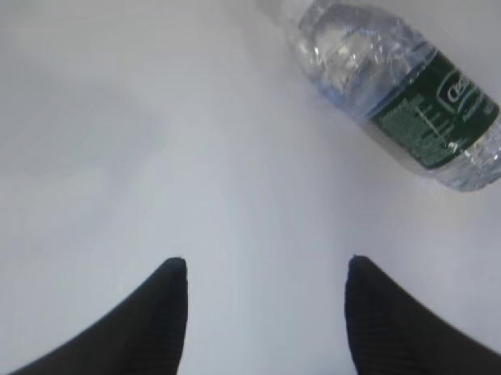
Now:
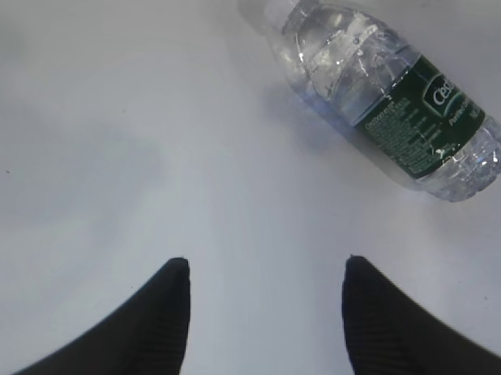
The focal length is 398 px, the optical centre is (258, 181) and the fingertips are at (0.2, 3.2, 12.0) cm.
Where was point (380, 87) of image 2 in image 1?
[395, 81]
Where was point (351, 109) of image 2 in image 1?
[365, 100]
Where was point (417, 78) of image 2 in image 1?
[432, 74]
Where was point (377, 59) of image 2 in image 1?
[393, 55]
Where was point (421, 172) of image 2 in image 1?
[433, 165]
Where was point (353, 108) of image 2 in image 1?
[368, 100]
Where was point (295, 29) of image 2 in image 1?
[312, 23]
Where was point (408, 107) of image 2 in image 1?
[422, 103]
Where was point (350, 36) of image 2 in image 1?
[368, 32]
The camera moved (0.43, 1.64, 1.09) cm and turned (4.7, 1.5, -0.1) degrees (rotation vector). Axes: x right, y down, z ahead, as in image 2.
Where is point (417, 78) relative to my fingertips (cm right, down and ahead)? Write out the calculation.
Match in image 1: (432, 74)
Lens distortion: small
With the camera's turn undone = (432, 74) rotated by (-4.7, -1.5, 0.1) degrees = (417, 110)
Shift in y = 110 - 78 = 32 px
Pixels from centre = 110 - 181 = -71 px
Depth = (focal length · move down - pixels from centre · move ahead) / shift = (398 · 1.64 - (-71) · 1.09) / 32 = (652.72 - (-77.39)) / 32 = 730.11 / 32 = 22.8 cm
Right of the camera = (x - centre x) · depth / focal length = (417 - 258) · 22.8 / 398 = 9.1 cm
Down from the camera = (y - centre y) · depth / focal length = (78 - 181) · 22.8 / 398 = -5.9 cm
Offset = (right, down, depth) - fingertips = (9.1, -5.9, 22.8) - (0.2, 3.2, 12.0) = (8.9, -9.1, 10.8) cm
Between the fingers? no
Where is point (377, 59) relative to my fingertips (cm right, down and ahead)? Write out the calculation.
Match in image 1: (393, 55)
Lens distortion: small
With the camera's turn undone = (393, 55) rotated by (-4.7, -1.5, 0.1) degrees = (379, 91)
Shift in y = 91 - 59 = 32 px
Pixels from centre = 91 - 181 = -90 px
Depth = (focal length · move down - pixels from centre · move ahead) / shift = (398 · 1.64 - (-90) · 1.09) / 32 = (652.72 - (-98.1)) / 32 = 750.82 / 32 = 23.5 cm
Right of the camera ≈ 6.9 cm
Down from the camera ≈ -7.1 cm
Offset = (right, down, depth) - fingertips = (6.9, -7.1, 23.5) - (0.2, 3.2, 12.0) = (6.7, -10.3, 11.5) cm
Between the fingers? no
